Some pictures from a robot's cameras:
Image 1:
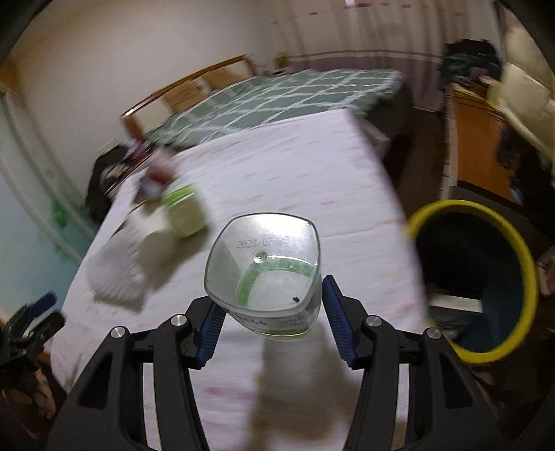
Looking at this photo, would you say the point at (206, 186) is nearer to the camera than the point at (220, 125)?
yes

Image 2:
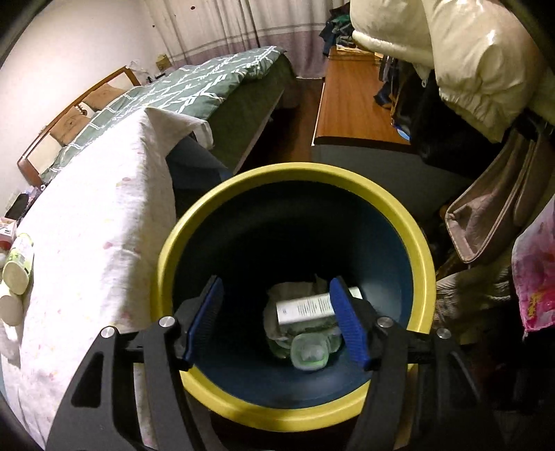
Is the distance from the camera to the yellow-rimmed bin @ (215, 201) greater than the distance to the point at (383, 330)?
yes

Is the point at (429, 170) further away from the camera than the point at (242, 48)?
no

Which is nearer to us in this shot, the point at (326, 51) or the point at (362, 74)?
the point at (362, 74)

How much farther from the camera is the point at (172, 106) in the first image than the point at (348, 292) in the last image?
181.6 cm

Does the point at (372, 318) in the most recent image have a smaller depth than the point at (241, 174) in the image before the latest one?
yes

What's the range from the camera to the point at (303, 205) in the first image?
roughly 25.0 cm

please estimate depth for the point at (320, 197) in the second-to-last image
roughly 25.2 cm

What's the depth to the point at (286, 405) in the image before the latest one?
roughly 11.5 cm

